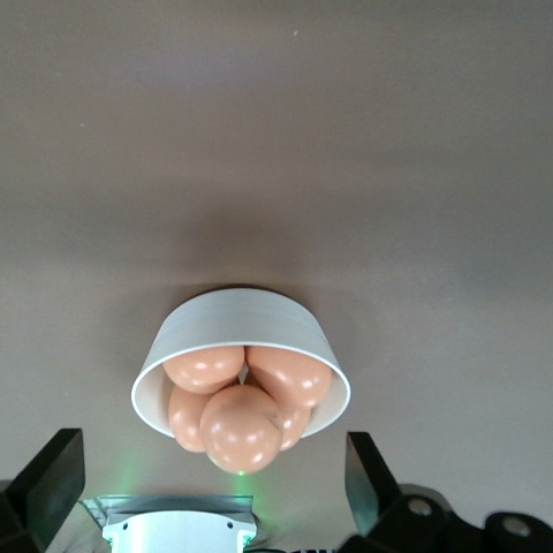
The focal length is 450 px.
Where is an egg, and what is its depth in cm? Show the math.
Position in the image: (241, 427)
Edge pixels: (234, 386), (247, 473)
Apparent span = sqrt((247 - 234)**2 + (473 - 386)**2) = 88 px
Physical span ~ 4.4 cm
Depth = focal length * physical span / apparent span = 450 * 4.4 / 88 = 22.5 cm
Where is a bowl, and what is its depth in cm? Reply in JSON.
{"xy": [244, 318], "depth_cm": 21.4}
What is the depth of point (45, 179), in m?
0.19
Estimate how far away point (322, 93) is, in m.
0.16
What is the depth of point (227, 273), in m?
0.23
